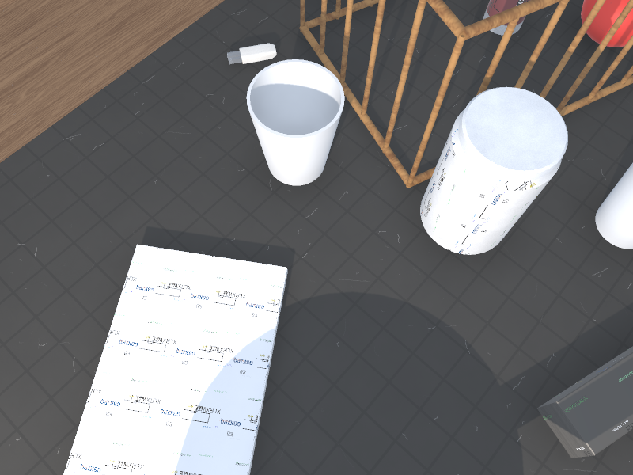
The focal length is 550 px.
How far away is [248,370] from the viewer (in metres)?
0.474

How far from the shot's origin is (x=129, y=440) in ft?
1.470

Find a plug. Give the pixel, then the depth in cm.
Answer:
(252, 54), 62.6 cm

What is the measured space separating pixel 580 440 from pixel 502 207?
19.7 centimetres

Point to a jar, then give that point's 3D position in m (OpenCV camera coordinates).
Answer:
(492, 169), at (0.132, -0.051, 0.409)

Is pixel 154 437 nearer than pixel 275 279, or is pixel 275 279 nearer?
pixel 154 437

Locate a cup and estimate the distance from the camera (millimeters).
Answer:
(295, 112), 558 millimeters

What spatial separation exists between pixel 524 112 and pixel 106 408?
418mm

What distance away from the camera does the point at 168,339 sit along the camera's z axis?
48.4 cm

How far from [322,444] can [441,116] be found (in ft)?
1.213

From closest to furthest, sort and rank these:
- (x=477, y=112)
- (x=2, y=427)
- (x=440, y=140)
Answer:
(x=477, y=112)
(x=2, y=427)
(x=440, y=140)

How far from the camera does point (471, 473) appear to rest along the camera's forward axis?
45.7 cm

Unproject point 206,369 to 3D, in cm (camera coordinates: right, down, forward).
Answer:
(-9.5, 11.4, 47.4)

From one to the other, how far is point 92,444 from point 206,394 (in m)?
0.098

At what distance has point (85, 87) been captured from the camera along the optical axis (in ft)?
4.670

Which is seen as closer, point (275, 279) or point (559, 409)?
point (559, 409)

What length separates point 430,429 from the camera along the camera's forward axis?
0.471 m

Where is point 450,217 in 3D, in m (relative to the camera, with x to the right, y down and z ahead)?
(0.120, -0.018, 0.489)

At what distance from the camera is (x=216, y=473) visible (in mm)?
439

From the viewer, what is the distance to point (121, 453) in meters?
0.444
